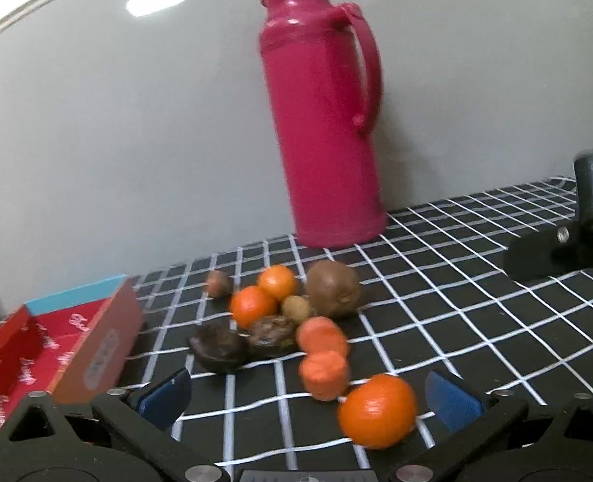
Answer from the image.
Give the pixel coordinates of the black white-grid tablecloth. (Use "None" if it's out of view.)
<477, 289>
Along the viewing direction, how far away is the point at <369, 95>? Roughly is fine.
386 millimeters
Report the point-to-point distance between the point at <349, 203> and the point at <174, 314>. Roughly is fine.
248 millimeters
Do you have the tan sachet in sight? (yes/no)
No
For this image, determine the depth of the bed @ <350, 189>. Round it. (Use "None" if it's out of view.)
None
